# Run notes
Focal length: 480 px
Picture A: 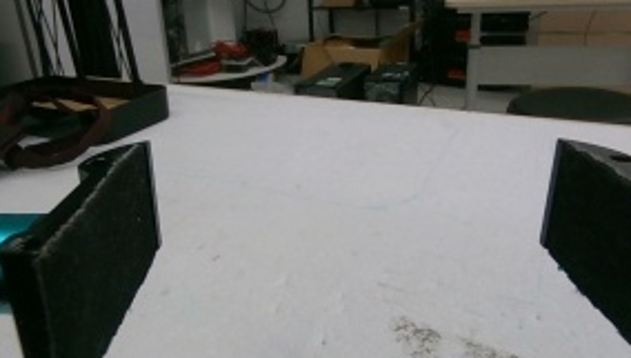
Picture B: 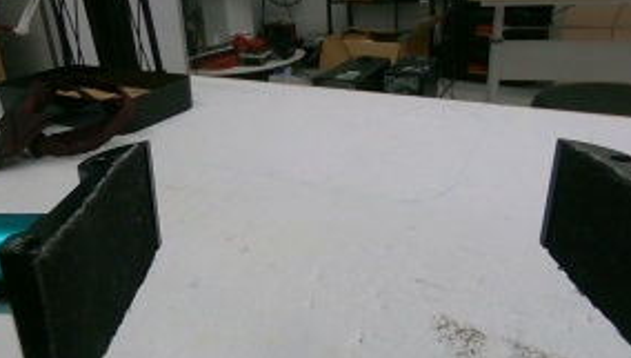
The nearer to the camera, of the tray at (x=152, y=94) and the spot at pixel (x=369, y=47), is the tray at (x=152, y=94).
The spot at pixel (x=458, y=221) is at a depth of 26 centimetres.
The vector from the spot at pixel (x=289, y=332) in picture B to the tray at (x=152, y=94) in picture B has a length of 29 centimetres.
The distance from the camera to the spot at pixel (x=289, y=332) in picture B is 19 centimetres.
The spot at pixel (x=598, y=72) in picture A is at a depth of 173 centimetres.
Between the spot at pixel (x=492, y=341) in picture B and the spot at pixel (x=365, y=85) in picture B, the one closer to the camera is the spot at pixel (x=492, y=341) in picture B.
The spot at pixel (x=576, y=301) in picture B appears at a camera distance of 20 centimetres.
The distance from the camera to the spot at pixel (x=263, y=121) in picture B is 42 centimetres.
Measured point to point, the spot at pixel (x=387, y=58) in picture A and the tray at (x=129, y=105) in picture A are 236 centimetres apart.
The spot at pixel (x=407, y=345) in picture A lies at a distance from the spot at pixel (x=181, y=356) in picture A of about 9 centimetres.
